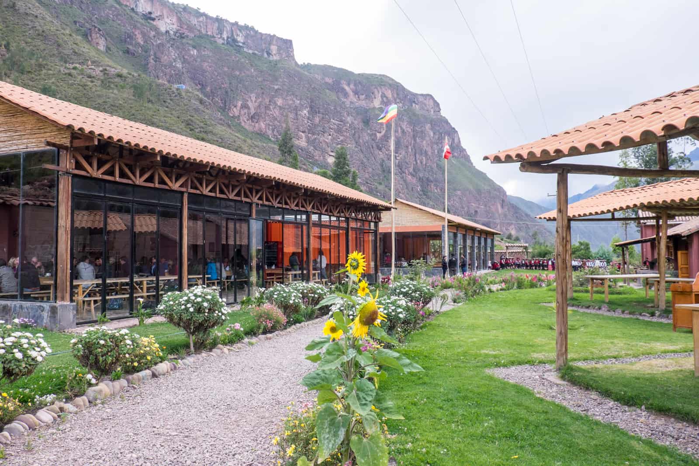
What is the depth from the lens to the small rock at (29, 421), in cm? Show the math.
Edge pixels: (19, 414), (39, 426)
True size across the line of sight ≈ 19.6 cm
Size in pixels = √((39 - 19)² + (426 - 414)²) = 23 px
Focal length ≈ 450 px
Depth = focal length · true size / size in pixels = 450 · 19.6 / 23 = 383.5 cm
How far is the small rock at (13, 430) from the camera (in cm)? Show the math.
Edge pixels: (5, 425), (24, 434)
True size across the line of sight ≈ 17.0 cm
Size in pixels = √((24 - 5)² + (434 - 425)²) = 21 px
Depth = focal length · true size / size in pixels = 450 · 17.0 / 21 = 364.3 cm
